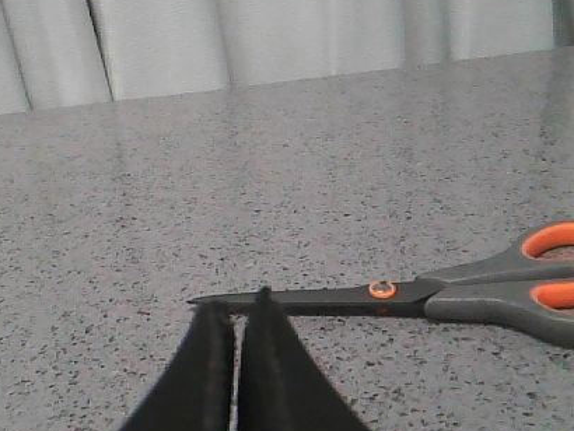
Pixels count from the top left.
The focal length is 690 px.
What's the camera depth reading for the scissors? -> 268 mm
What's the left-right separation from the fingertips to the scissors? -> right 113 mm
